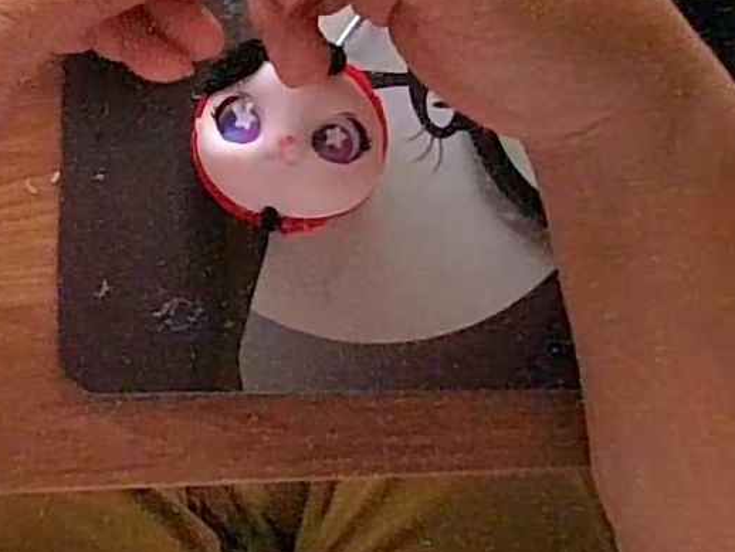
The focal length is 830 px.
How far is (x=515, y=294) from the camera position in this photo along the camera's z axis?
297 mm

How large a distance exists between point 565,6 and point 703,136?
0.184 feet

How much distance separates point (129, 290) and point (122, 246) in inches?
0.60

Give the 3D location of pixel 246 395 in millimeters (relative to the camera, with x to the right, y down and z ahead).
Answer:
(-42, 39, 282)

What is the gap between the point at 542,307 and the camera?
29.8cm

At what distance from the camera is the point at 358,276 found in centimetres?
29.2

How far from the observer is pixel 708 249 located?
237 millimetres

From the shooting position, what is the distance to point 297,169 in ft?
0.832

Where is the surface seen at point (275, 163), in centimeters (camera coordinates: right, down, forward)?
(-2.8, -3.5, 25.3)

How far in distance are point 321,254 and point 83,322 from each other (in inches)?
3.35

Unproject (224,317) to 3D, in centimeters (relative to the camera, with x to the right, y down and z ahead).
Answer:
(-4.9, 1.4, 28.0)

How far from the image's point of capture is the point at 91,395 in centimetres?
27.3

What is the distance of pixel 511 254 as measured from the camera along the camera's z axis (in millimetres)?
298

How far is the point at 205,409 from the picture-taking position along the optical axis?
0.915 feet

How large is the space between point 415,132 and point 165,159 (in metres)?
0.088

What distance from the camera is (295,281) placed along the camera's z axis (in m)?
0.286
